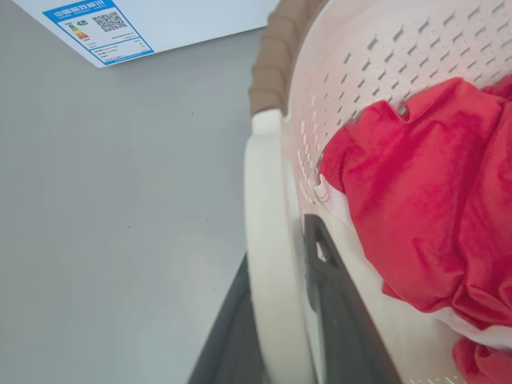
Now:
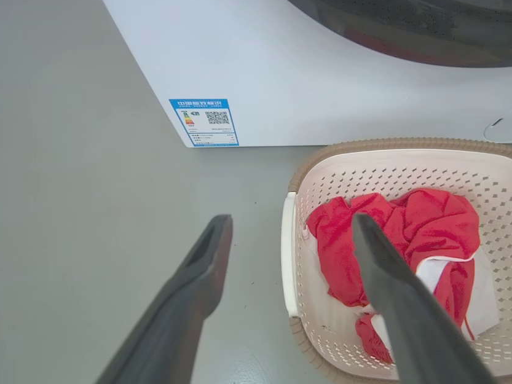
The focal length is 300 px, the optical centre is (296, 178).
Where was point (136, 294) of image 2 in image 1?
[94, 226]
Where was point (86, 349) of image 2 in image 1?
[65, 283]
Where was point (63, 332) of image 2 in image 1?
[38, 275]
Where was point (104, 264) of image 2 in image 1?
[53, 206]
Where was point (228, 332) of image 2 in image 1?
[192, 238]
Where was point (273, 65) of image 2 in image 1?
out of view
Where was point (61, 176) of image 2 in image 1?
out of view
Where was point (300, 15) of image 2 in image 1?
out of view
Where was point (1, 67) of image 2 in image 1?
out of view
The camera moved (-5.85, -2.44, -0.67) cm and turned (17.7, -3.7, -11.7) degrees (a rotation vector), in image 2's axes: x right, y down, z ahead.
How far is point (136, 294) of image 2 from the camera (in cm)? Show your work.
In image 1: (94, 226)
Lens distortion: small
Without the rotation = (94, 226) rotated by (-17.7, 3.7, 11.7) degrees = (91, 280)
Disparity in x = 91 - 136 = -45 px
Pixels from centre = 91 - 296 = -205 px
Depth = (focal length · move right - pixels from centre · move ahead) / disparity = (300 · (-5.85) - (-205) · (-0.67)) / (-45) = (-1755 - 137.35) / (-45) = -1892.35 / (-45) = 42.1 cm
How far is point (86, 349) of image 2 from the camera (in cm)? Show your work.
In image 1: (65, 283)
Lens distortion: too large to triangulate
Depth ≈ 38.8 cm
